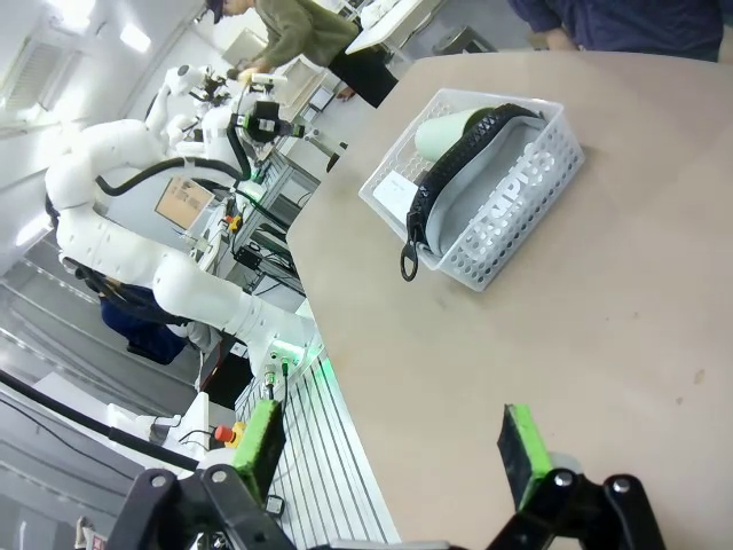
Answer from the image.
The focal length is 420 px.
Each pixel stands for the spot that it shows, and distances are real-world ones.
The segment joining the spot at column 147, row 249 and the spot at column 196, row 417 has a length of 53.6 cm.
The segment joining the spot at column 18, row 243 and the spot at column 580, row 102 has a length of 443.6 cm.
The segment joining the spot at column 633, row 78 and the spot at column 479, row 273 has a length of 29.6 cm.
Depth-wise, of the spot at column 196, row 417 and the spot at column 147, row 249, the nearer is the spot at column 147, row 249.
For the spot at column 633, row 78 versus the spot at column 18, row 243, the deeper object is the spot at column 18, row 243.
The distance between the lens and the spot at column 580, row 102 is 42.5 cm.
Of the spot at column 479, row 273 and the spot at column 458, row 85, the one sitting further away is the spot at column 458, row 85.
